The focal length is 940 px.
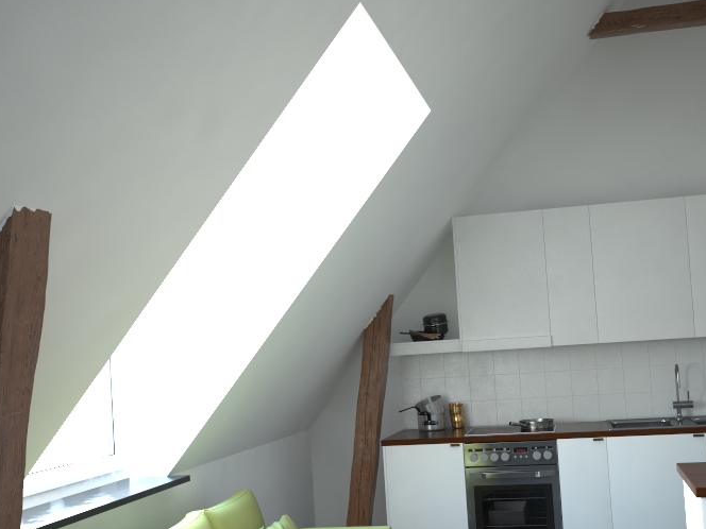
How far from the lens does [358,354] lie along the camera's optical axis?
21.9ft

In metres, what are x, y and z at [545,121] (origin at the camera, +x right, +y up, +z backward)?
(1.37, 1.01, -6.71)

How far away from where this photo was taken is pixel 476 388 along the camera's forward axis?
21.9ft

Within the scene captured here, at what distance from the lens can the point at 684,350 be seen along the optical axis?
6.36m

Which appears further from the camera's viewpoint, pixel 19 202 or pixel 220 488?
pixel 220 488

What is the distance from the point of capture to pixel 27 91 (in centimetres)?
194

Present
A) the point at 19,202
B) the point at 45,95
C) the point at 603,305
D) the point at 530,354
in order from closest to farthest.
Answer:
the point at 45,95 → the point at 19,202 → the point at 603,305 → the point at 530,354

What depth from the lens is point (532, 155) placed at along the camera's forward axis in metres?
6.72

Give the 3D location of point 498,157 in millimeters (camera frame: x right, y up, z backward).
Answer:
(981, 720, -6389)

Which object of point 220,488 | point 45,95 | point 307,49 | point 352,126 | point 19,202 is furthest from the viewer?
point 220,488

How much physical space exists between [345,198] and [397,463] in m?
2.26

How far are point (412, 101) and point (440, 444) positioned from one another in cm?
258

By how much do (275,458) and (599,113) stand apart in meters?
3.26

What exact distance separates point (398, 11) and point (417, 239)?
2701mm

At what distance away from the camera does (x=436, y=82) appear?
13.7 ft

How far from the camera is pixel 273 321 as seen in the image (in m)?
4.48

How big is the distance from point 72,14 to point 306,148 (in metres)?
2.62

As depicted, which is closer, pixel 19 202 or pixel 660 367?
pixel 19 202

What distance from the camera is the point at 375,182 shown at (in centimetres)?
442

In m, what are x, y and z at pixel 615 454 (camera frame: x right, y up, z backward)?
(1.61, -1.17, -5.71)

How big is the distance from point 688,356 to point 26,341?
5161 millimetres

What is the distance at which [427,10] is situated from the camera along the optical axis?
3.53m

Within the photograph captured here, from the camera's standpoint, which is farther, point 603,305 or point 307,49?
point 603,305
